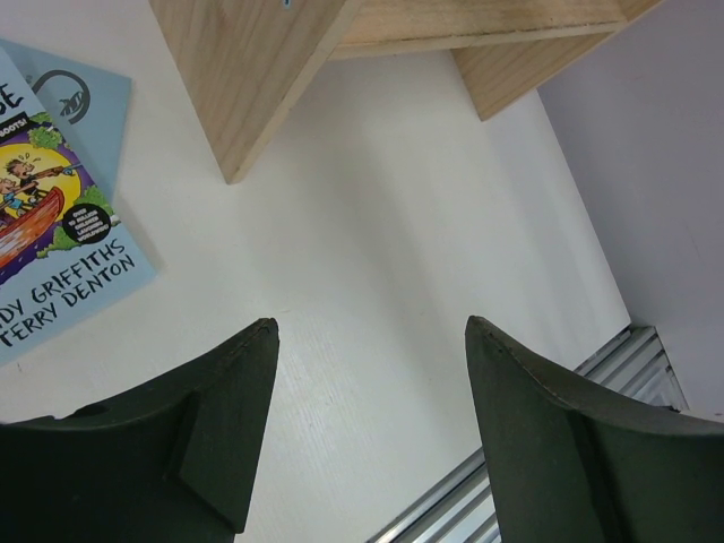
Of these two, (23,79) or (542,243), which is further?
(542,243)

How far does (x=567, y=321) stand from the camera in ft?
2.102

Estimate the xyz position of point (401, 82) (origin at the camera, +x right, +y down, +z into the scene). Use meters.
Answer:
(0.043, -0.247, 0.571)

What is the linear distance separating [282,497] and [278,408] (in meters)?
0.078

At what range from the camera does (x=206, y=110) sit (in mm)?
408

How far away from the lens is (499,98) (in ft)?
1.978

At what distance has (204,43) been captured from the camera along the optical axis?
1.191ft

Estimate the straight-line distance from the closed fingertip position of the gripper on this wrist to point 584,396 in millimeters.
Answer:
79

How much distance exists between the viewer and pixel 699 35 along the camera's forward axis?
1.865 ft

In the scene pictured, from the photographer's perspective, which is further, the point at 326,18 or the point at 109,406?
the point at 326,18

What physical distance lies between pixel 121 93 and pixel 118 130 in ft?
0.121

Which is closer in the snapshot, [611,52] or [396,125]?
[396,125]

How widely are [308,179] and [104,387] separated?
27.2 centimetres

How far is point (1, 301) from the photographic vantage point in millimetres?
305

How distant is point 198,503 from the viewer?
0.085m

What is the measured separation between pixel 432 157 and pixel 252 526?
1.489ft

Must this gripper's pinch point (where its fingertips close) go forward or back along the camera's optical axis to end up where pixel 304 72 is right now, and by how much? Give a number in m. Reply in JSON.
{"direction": "forward", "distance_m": 0.122}

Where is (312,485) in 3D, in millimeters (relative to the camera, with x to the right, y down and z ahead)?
(-52, 200, 412)

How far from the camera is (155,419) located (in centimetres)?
6.9

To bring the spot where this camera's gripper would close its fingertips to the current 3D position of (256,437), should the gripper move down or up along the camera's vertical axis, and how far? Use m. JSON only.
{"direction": "down", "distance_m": 0.027}

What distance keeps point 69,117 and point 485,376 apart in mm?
401

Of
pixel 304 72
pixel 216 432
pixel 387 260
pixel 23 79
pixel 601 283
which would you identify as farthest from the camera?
pixel 601 283

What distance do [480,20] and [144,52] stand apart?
1.017ft

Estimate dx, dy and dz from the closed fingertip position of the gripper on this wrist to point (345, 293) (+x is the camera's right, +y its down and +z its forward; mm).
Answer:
(-25, 3, 320)

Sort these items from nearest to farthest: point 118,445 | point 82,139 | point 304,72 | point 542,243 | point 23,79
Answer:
point 118,445 → point 304,72 → point 23,79 → point 82,139 → point 542,243

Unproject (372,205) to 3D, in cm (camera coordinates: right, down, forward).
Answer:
(0.6, -7.7, 50.9)

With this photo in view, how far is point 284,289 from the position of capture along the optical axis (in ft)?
1.433
